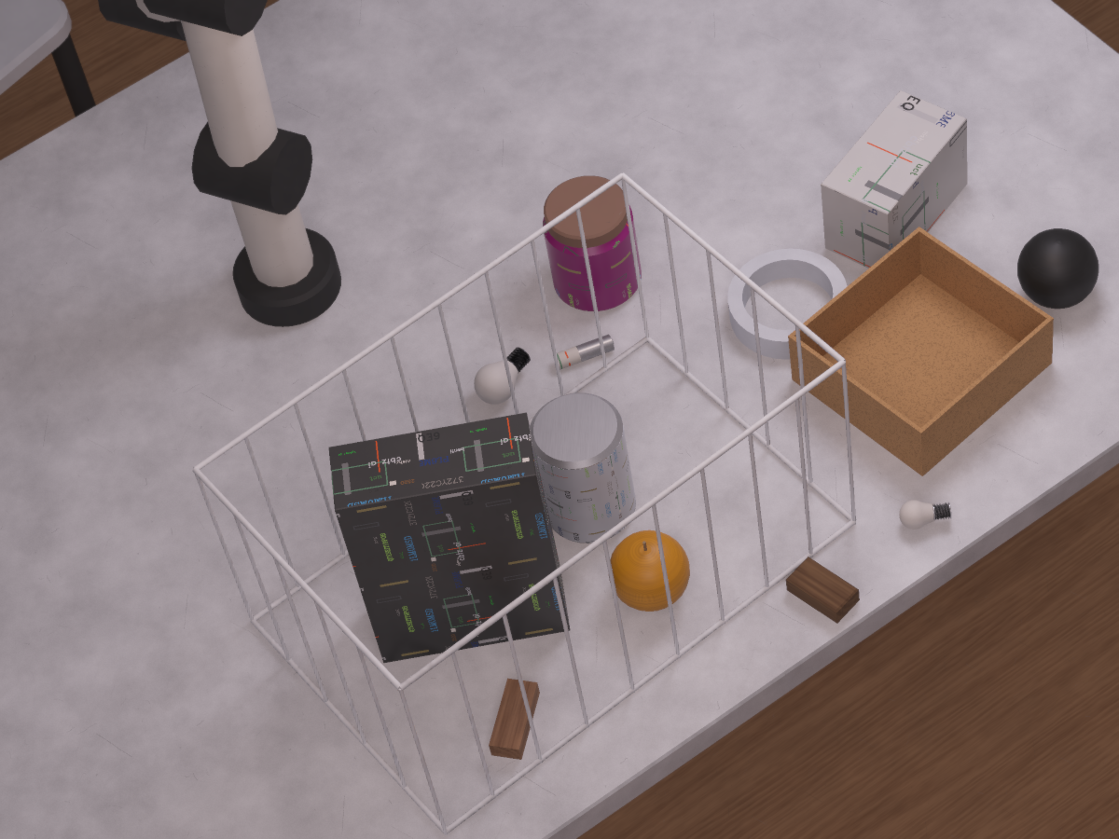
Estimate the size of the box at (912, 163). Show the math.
True span ≈ 15.3 cm
Edge pixels: (836, 253), (954, 114)
Apparent span = sqrt((954 - 836)^2 + (253 - 114)^2) = 182 px
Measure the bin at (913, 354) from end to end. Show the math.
True span ≈ 16.5 cm
Edge pixels: (849, 412), (998, 281)
Apparent span = sqrt((998 - 849)^2 + (412 - 281)^2) = 198 px
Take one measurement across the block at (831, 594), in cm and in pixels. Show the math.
True span ≈ 5.3 cm
Edge pixels: (795, 571), (851, 608)
Apparent span = sqrt((851 - 795)^2 + (608 - 571)^2) = 67 px
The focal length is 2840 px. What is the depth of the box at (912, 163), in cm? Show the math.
Depth = focal length * true span / apparent span = 2840 * 15.3 / 182 = 238.7 cm
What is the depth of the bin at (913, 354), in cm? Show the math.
Depth = focal length * true span / apparent span = 2840 * 16.5 / 198 = 236.7 cm
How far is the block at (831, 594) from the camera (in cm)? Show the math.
Depth = focal length * true span / apparent span = 2840 * 5.3 / 67 = 224.7 cm
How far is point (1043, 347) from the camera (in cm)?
229.9
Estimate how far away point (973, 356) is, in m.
2.337
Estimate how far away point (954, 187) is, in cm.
243.2
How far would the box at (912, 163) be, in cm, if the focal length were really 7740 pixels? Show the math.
Depth = focal length * true span / apparent span = 7740 * 15.3 / 182 = 650.7 cm
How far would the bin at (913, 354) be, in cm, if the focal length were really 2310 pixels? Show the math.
Depth = focal length * true span / apparent span = 2310 * 16.5 / 198 = 192.5 cm
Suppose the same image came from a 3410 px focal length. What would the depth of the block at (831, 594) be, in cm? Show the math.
Depth = focal length * true span / apparent span = 3410 * 5.3 / 67 = 269.7 cm
